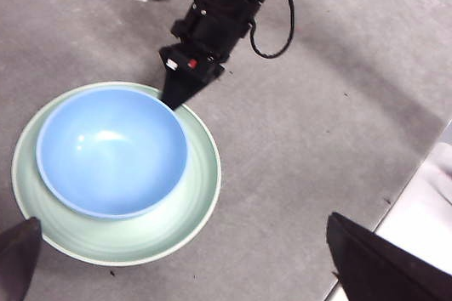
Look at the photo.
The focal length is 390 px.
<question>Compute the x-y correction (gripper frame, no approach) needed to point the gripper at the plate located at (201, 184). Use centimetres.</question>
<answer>right 1.4, down 11.5</answer>
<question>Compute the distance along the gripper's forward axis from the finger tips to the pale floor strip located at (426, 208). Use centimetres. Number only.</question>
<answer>28.9</answer>
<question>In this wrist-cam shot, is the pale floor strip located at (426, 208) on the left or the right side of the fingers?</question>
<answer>right</answer>
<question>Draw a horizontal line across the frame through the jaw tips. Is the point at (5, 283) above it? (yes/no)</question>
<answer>no</answer>
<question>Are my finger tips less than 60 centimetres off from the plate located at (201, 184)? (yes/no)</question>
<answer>yes</answer>
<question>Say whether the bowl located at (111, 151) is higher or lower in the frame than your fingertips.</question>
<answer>higher</answer>
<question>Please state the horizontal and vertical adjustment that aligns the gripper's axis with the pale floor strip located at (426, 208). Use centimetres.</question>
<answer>right 28.0, down 17.1</answer>
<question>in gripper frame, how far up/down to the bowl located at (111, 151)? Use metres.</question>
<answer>down 0.094</answer>
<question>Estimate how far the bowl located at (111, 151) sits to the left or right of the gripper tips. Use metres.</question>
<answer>left 0.081</answer>
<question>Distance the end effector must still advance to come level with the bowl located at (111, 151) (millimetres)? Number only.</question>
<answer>279</answer>
